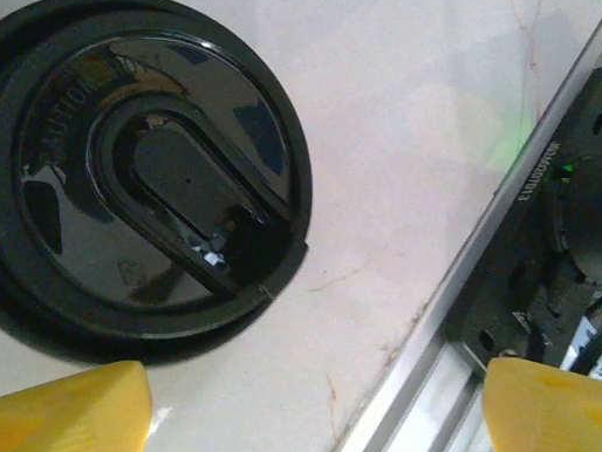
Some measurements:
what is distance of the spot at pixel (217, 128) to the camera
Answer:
106 millimetres
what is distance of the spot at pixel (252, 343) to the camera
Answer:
156 millimetres
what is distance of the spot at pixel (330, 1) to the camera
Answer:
175 millimetres
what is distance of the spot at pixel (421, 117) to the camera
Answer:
196 millimetres
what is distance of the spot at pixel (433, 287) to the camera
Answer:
197 millimetres
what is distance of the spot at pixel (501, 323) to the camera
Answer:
203 millimetres
